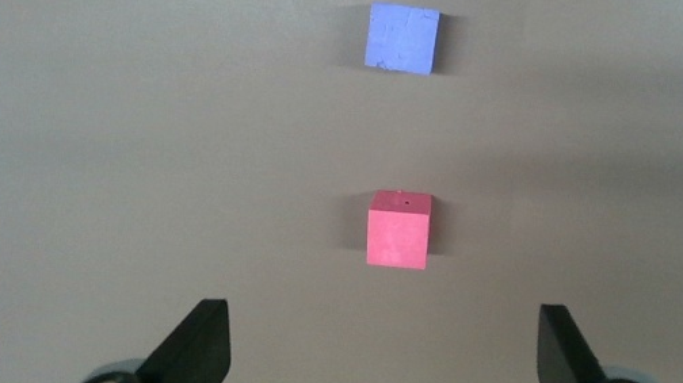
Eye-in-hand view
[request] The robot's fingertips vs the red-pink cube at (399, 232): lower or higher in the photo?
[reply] lower
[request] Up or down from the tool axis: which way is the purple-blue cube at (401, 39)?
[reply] up
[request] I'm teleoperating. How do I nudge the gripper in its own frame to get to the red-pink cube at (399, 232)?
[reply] 0.9 cm left; 6.4 cm down; 35.1 cm forward
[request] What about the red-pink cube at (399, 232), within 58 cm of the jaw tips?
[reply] yes
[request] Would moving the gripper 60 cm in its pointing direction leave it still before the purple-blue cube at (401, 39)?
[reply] no
